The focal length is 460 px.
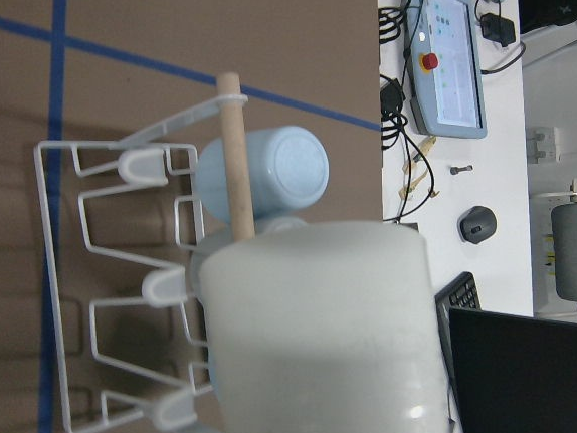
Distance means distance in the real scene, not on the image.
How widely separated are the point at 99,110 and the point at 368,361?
1.168 feet

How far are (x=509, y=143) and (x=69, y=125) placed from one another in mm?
1000

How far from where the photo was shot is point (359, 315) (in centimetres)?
11.1

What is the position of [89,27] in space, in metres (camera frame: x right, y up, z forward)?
(-0.166, 0.158, 0.393)

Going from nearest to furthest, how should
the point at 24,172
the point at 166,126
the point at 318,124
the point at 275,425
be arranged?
the point at 275,425 → the point at 166,126 → the point at 24,172 → the point at 318,124

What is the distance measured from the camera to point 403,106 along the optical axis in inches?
32.58

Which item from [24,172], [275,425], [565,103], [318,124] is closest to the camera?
[275,425]

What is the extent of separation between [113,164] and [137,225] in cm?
5.5

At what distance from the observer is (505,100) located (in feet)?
3.568

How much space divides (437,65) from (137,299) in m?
0.716

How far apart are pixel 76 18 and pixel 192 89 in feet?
0.364

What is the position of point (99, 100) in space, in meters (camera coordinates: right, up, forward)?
(-0.158, 0.097, 0.393)

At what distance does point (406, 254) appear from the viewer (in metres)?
0.123

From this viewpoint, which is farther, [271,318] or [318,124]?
[318,124]

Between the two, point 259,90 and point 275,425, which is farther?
point 259,90

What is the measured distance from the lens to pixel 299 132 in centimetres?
31.9

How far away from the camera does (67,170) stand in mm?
373

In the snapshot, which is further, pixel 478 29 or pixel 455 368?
pixel 478 29

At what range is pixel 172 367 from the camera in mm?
416

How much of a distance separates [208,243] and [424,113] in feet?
1.969

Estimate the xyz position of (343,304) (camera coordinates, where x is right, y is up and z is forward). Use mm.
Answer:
(13, -21, 111)

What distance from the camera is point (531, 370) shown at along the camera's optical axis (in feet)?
1.852

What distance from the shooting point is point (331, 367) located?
0.355ft
